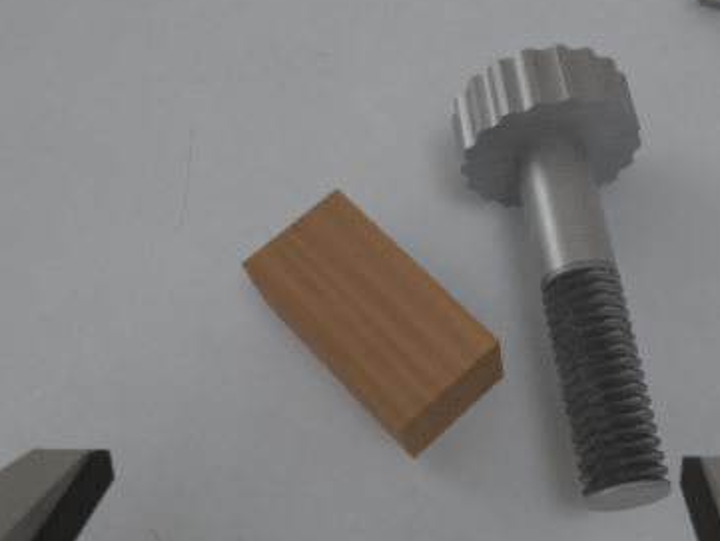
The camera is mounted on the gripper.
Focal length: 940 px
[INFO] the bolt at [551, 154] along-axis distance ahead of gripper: 13.2 cm
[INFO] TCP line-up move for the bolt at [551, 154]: right by 2.7 cm; up by 0.2 cm
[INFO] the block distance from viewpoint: 22.7 cm
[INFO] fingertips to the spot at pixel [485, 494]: 12.1 cm
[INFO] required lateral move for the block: left
